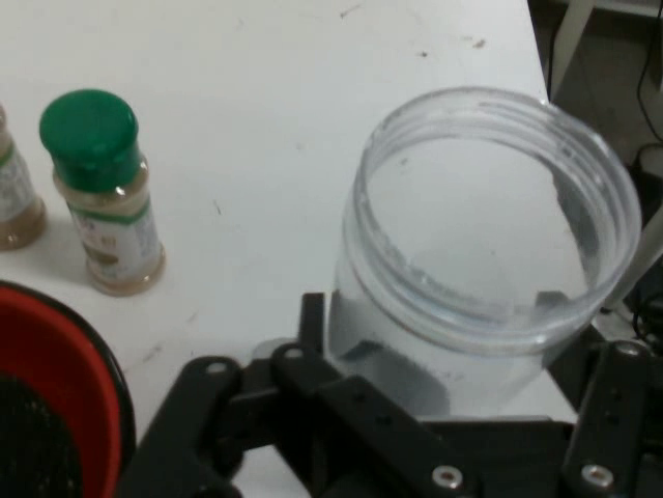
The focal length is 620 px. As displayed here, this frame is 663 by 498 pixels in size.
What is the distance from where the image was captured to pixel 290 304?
12.74 inches

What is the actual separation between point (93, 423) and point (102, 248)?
3.24 inches

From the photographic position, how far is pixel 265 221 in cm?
35.4

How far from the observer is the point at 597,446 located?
10.3cm

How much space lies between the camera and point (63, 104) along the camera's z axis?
0.248 meters

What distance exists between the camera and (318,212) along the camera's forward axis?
1.186ft

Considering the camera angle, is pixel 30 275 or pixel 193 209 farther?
pixel 193 209

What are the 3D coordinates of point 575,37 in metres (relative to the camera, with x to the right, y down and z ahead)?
(0.431, -0.373, 1.122)

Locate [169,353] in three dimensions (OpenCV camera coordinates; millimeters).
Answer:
(-78, 51, 302)

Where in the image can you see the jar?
[487,260]

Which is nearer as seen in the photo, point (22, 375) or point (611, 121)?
point (22, 375)

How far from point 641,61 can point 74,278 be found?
1396mm

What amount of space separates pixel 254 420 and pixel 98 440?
4.83 inches

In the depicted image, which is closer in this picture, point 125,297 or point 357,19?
point 125,297

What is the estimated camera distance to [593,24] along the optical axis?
1443mm

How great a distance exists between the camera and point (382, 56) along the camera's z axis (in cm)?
45.2

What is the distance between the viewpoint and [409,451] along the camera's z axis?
0.326 feet

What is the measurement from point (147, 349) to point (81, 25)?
258mm
